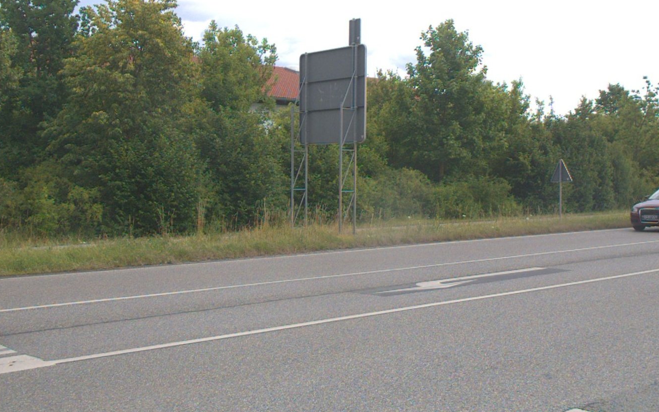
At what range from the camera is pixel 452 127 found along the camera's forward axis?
113 feet

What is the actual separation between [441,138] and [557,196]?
266 inches

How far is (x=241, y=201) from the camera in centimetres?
2593

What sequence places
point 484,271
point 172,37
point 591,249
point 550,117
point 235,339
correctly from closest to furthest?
point 235,339, point 484,271, point 591,249, point 172,37, point 550,117

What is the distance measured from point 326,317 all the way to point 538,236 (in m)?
15.2

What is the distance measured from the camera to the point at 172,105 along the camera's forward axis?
2665 centimetres

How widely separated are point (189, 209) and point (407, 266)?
10767mm

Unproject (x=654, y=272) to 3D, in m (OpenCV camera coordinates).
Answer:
(5.38, 1.05, 13.54)

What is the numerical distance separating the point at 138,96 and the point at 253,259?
9628mm

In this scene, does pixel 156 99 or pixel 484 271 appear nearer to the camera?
pixel 484 271

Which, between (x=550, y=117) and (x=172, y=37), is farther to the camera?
(x=550, y=117)

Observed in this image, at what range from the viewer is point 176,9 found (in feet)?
83.7

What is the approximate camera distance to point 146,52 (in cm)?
2494

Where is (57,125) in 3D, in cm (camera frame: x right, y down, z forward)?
(-842, -237, 2457)

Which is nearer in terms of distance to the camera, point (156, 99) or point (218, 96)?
point (156, 99)

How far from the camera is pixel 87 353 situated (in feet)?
23.8

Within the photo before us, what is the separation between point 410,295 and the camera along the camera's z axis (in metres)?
11.0

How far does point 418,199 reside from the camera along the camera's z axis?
111ft

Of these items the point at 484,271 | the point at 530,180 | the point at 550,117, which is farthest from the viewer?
the point at 550,117

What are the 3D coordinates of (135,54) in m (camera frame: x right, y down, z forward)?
(-6.02, -4.46, 24.55)

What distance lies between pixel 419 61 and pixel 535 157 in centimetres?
715

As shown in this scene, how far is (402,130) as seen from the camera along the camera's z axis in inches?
1397

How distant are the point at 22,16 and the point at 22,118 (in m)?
3.64
